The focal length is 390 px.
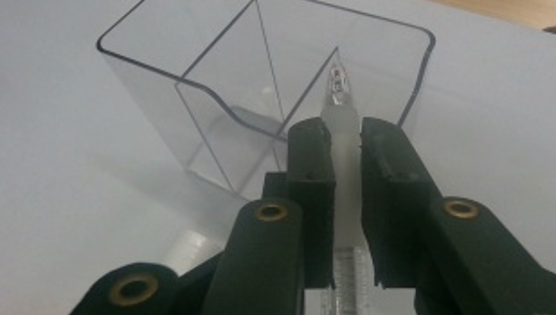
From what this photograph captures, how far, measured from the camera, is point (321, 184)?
0.257ft

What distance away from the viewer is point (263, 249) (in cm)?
6.4

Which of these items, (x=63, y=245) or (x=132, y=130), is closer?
(x=63, y=245)

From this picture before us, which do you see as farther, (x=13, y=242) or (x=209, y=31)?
(x=13, y=242)

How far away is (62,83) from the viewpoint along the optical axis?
315 millimetres

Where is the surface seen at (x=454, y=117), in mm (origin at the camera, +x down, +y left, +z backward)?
(-26, -115, -244)

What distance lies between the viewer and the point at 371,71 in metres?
0.179

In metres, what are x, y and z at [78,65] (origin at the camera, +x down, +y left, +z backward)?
(-0.073, 0.158, -0.325)

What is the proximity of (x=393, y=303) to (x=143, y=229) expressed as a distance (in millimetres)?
145

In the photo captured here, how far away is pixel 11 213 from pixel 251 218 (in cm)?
24.1

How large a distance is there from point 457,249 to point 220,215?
18.3cm

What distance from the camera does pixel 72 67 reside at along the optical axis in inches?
12.74

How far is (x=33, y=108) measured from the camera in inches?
11.95

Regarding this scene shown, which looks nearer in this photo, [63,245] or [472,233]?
[472,233]

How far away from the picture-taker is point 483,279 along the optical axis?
53 millimetres

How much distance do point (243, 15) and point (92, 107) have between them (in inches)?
6.70

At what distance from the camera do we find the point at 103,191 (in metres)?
0.253

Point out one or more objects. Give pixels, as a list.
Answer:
- clear plastic pen [340, 96]
- clear divided organiser box [204, 108]
